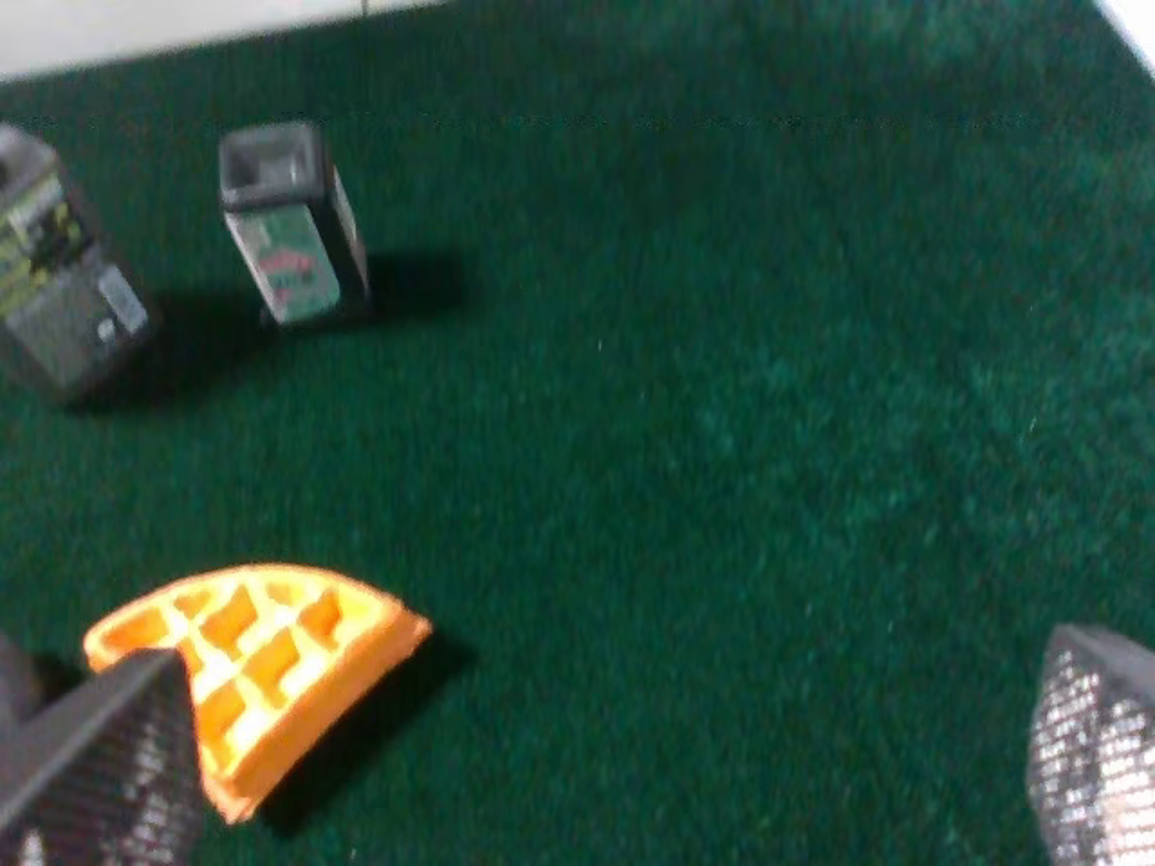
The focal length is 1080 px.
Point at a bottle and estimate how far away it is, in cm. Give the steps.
Position in the image: (286, 208)
Opposite edges: (257, 126), (325, 324)
Apparent size = √((325 − 257)² + (324 − 126)²) = 209 px
Physical size ≈ 8.7 cm
Distance = focal length × physical size ÷ apparent size = 1080 × 8.7 ÷ 209 = 45.0 cm
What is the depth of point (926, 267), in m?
0.474
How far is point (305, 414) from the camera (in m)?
0.461
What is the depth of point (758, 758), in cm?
36.2
